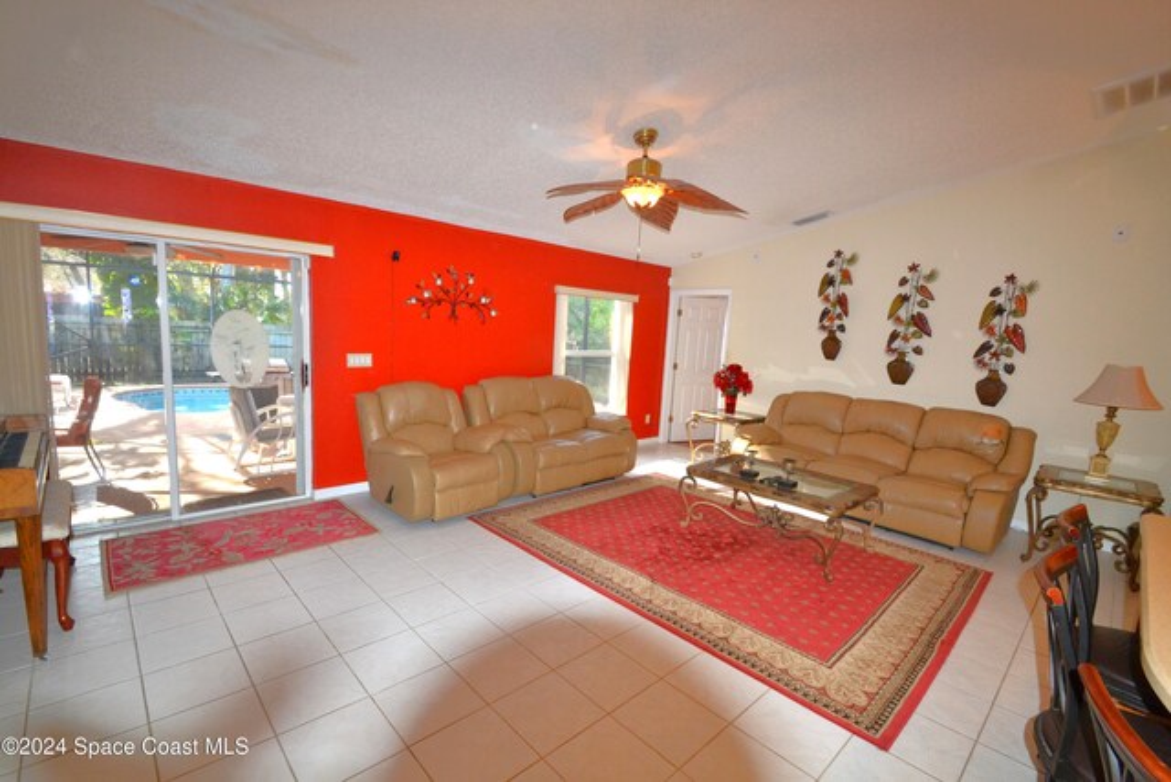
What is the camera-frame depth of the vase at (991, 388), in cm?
439.8
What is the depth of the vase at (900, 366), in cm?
487.9
